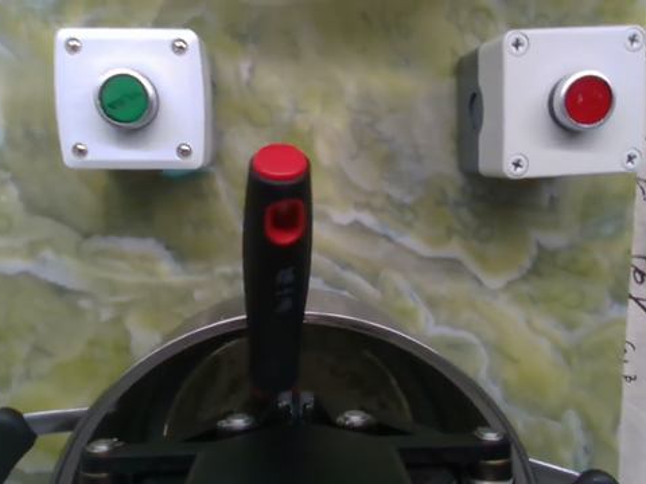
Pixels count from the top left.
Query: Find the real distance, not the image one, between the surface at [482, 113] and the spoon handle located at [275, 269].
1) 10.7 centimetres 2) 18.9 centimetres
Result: 2
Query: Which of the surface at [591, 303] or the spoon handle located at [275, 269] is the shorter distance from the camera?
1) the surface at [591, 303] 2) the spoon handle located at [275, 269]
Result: 2
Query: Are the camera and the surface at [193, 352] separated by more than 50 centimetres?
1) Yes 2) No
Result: 2
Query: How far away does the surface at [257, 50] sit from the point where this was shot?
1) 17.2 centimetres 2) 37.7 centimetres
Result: 2
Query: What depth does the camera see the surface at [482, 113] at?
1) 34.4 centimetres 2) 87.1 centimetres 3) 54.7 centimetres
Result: 1
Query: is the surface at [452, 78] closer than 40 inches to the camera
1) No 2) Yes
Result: 2
